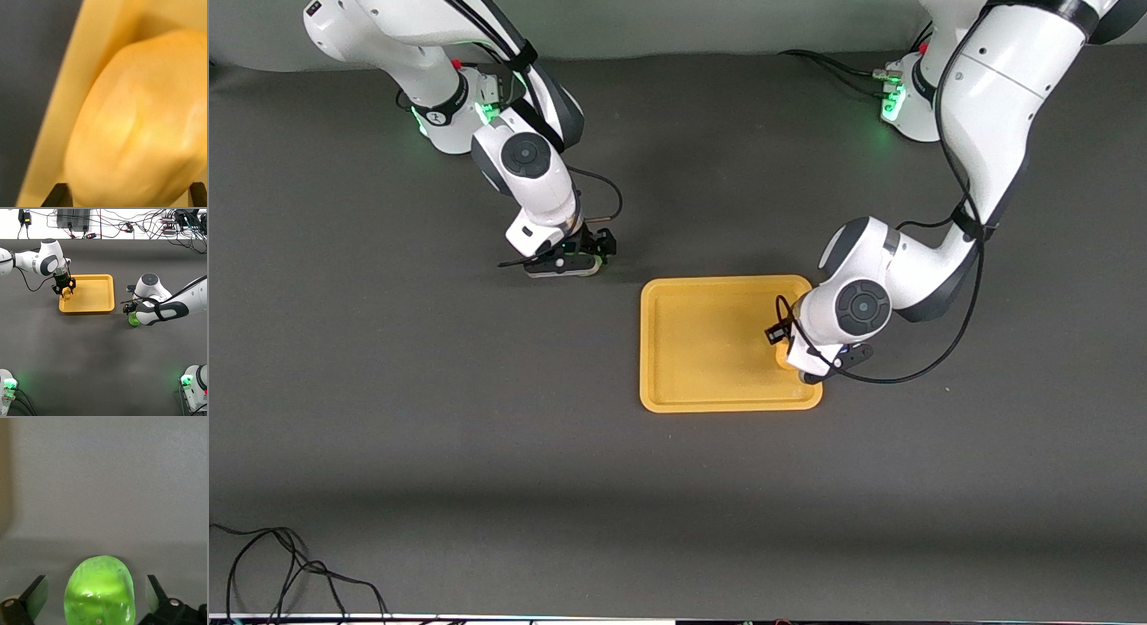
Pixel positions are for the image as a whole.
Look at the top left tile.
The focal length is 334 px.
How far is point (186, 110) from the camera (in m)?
0.122
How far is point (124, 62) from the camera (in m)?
0.129
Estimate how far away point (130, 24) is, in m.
0.152
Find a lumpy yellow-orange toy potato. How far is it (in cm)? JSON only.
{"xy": [157, 122], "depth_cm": 12.1}
